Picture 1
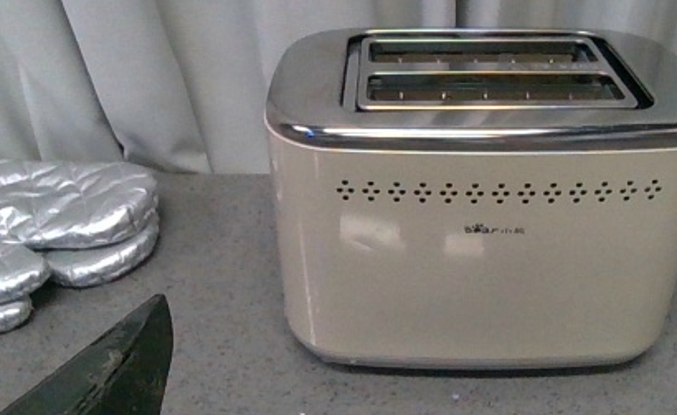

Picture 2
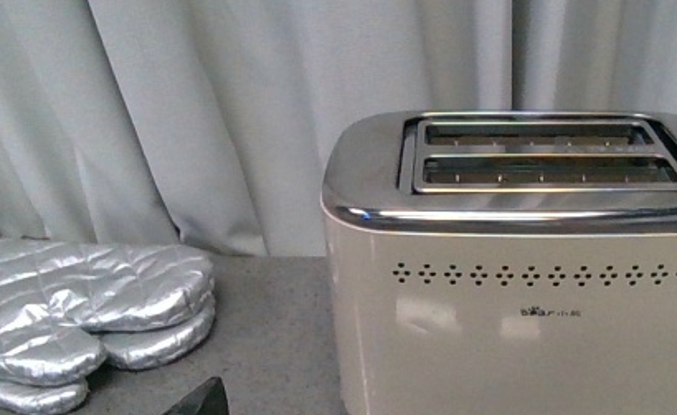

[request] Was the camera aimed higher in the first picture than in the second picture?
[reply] no
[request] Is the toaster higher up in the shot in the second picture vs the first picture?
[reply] no
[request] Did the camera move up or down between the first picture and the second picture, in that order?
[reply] up
